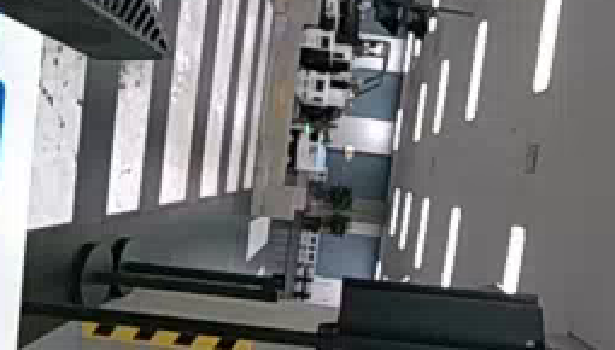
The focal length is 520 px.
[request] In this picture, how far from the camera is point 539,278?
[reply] 11.7 feet
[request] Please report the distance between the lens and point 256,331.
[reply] 5.4 feet
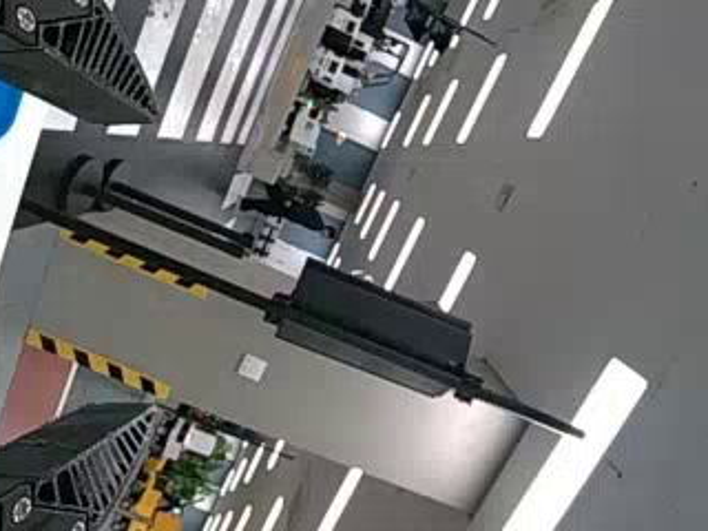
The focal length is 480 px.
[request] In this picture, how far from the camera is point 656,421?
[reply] 6.2 feet
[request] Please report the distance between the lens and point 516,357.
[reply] 9.8 feet
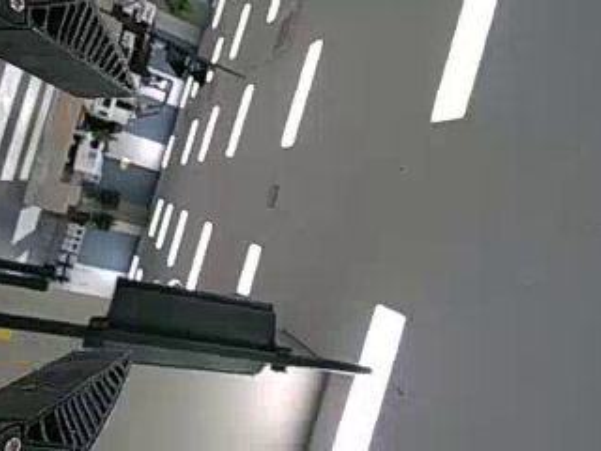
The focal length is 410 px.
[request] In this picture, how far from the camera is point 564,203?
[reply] 5.5 feet
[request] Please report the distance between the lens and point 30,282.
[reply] 6.4 feet
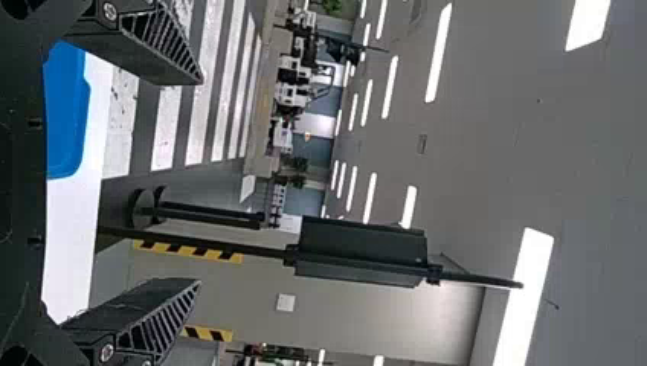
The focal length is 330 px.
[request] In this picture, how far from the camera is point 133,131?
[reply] 6.8 feet
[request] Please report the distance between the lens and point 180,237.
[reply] 5.4 feet
